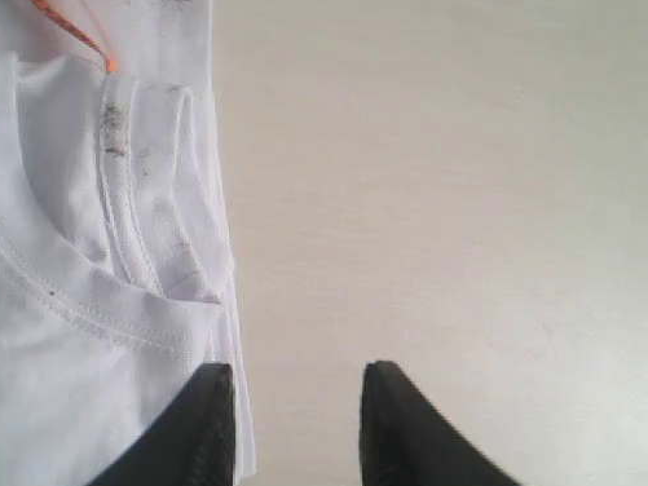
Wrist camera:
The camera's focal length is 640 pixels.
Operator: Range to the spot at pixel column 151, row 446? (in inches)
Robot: 3.4in
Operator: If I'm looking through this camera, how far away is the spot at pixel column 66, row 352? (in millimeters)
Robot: 228mm
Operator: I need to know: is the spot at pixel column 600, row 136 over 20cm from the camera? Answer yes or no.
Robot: Yes
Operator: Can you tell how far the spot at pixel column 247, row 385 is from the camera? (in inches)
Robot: 10.0in
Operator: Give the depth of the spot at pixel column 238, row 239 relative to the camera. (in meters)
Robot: 0.261m
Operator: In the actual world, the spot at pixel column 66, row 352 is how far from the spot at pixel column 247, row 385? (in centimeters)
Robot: 7.0cm
